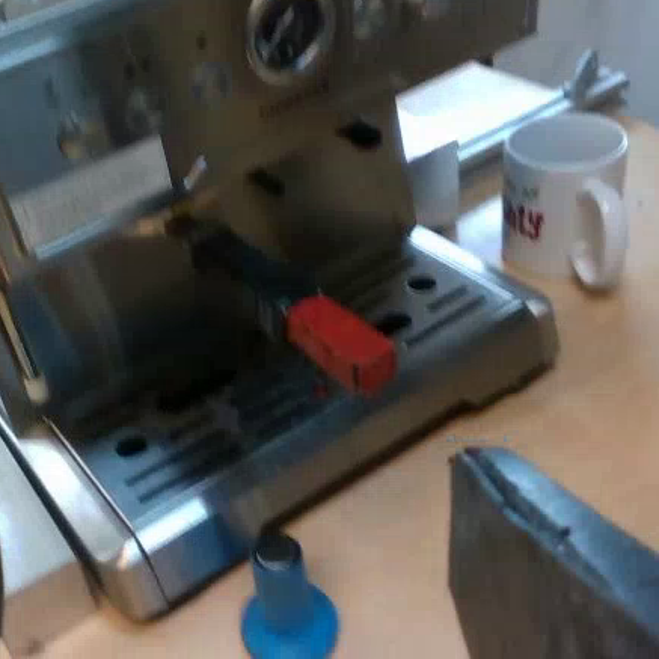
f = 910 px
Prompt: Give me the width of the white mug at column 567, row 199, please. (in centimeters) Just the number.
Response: 8.9

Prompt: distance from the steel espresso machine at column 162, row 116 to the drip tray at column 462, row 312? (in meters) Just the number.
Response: 0.273

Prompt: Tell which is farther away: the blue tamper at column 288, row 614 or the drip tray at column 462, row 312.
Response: drip tray

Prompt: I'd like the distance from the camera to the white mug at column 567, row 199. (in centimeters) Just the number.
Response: 62.8

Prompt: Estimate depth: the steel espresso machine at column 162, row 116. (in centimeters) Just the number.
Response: 38.2

